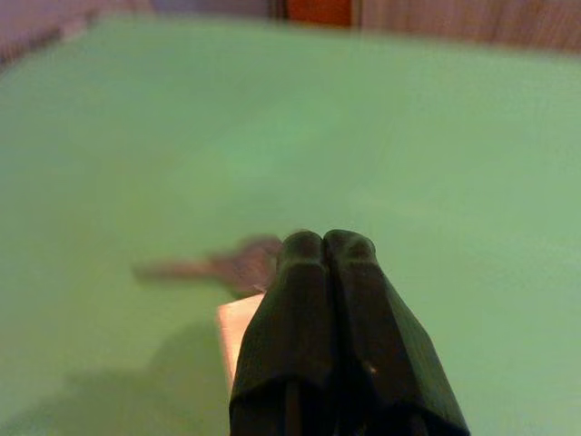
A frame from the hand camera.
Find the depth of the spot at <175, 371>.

About 0.124 m.

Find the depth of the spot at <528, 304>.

About 0.127 m.

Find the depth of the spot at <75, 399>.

About 0.123 m.

